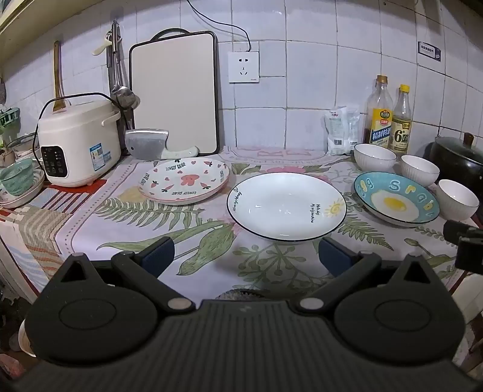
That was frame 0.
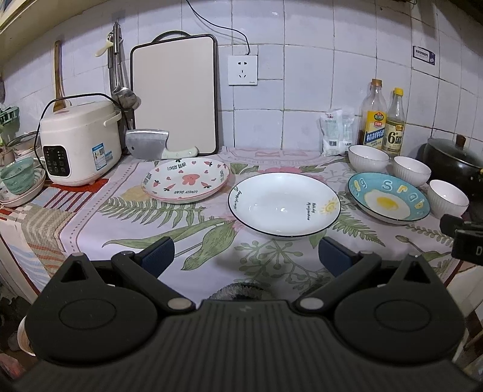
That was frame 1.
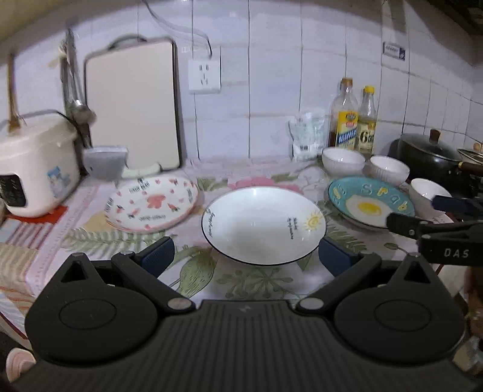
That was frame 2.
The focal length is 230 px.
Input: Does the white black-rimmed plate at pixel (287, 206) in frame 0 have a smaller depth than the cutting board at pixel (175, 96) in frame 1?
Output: Yep.
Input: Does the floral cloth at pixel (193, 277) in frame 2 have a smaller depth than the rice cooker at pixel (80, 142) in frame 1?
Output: Yep.
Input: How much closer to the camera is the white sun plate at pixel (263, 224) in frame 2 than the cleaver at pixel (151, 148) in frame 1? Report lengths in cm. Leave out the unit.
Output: 26.3
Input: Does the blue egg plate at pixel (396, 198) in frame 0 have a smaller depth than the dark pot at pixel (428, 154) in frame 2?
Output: Yep.
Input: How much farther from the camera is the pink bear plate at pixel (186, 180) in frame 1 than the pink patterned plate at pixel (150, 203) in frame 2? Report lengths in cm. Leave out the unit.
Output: 7.6
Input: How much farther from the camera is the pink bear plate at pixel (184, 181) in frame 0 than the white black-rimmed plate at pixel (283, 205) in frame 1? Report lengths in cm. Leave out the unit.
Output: 7.7
